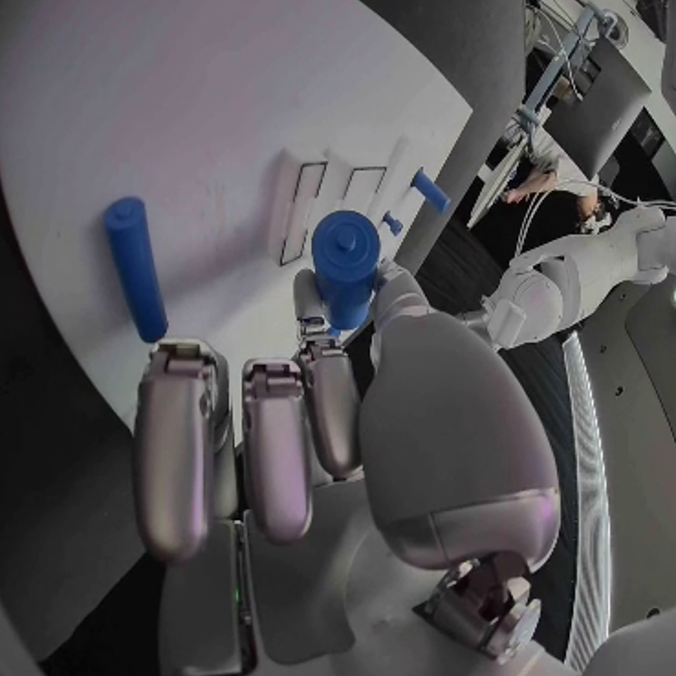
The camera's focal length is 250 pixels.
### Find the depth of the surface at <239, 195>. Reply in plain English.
I'd estimate 10.1 cm.

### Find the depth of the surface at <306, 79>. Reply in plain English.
I'd estimate 8.3 cm.

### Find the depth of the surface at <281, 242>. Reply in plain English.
I'd estimate 13.1 cm.

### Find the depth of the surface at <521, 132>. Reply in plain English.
I'd estimate 97.9 cm.

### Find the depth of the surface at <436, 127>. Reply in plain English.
I'd estimate 18.9 cm.

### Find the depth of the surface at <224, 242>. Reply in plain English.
I'd estimate 11.3 cm.

